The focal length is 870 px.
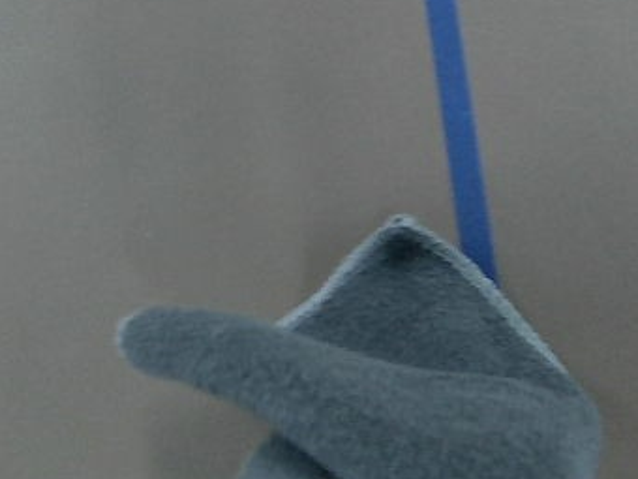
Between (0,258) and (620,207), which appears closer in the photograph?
(620,207)

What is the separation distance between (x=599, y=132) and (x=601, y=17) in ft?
0.121

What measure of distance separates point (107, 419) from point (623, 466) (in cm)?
16.5

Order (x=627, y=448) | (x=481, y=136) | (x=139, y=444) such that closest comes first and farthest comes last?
(x=627, y=448) < (x=481, y=136) < (x=139, y=444)

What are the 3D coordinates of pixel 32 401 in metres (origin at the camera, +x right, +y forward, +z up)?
(-0.098, 0.309, -0.055)

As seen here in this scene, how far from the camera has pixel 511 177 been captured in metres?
0.265

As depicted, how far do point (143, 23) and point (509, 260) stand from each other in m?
0.157

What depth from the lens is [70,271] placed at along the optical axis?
311 mm

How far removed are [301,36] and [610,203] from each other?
0.383 ft

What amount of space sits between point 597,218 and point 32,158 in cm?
20.0

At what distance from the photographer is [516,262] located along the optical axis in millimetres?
262

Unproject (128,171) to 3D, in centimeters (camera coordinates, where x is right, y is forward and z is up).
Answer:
(-6.7, 30.8, 2.4)

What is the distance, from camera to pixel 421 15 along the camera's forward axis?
11.05 inches

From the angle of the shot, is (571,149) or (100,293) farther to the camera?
(100,293)

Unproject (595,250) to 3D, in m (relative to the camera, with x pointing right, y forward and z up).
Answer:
(0.082, 0.255, -0.003)

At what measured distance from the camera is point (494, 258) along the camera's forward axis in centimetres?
26.4

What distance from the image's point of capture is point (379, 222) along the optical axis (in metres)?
0.277

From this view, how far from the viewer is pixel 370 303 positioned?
0.265 m

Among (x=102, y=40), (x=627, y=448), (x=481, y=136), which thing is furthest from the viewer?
(x=102, y=40)

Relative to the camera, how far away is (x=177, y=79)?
0.307m

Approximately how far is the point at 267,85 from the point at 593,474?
0.523 feet

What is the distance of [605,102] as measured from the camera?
10.19 inches
